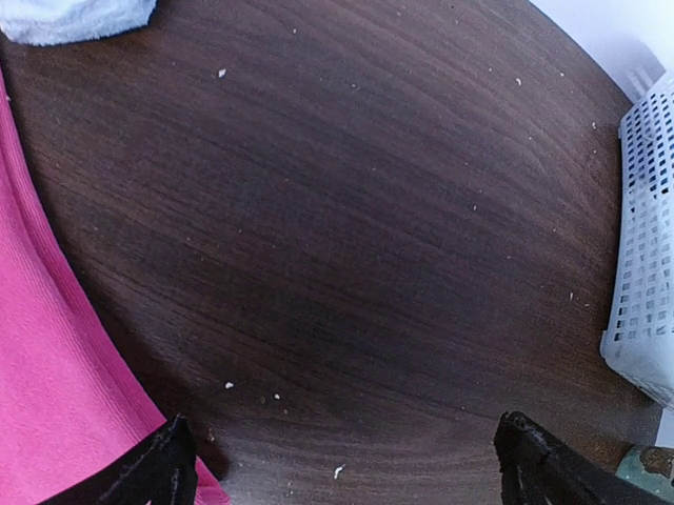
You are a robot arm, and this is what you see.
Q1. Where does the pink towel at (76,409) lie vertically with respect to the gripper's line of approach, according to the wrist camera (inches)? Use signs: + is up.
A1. -0.3

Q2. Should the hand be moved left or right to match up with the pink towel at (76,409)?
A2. left

